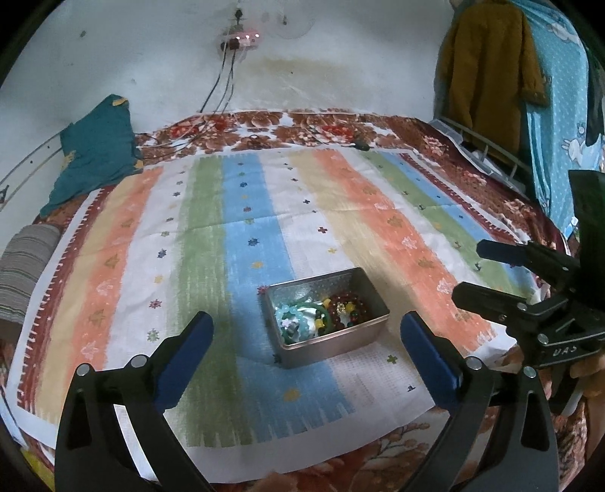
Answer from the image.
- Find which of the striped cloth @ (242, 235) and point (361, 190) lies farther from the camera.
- point (361, 190)
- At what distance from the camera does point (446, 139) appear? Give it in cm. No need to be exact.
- about 102 centimeters
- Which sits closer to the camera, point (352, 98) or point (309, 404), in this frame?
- point (309, 404)
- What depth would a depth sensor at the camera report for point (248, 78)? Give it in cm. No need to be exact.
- about 81 centimeters
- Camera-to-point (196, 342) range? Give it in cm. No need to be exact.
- about 9 centimeters
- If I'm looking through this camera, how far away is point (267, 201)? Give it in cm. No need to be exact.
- about 55 centimeters
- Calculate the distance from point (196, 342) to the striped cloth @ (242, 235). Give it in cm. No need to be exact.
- about 38 centimeters
